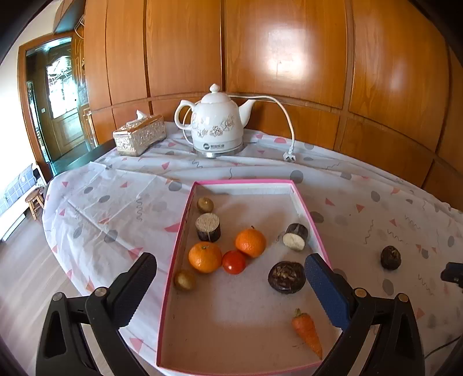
Question: Can you tell me which is farther away, the white electric kettle located at 217,124 or the small carrot located at 303,323?
Answer: the white electric kettle

Question: Can you tell me which is farther away, the red tomato located at 233,260 or the pink-rimmed tray located at 230,325?
Answer: the red tomato

Question: How far should the jaws open to grab the red tomato located at 233,260? A rough figure will do.
Answer: ~0.03 meters

Question: Between the dark round fruit located at 286,277 and the small carrot located at 303,323, what's the distance? A rough figure will do.
Answer: ~0.06 meters

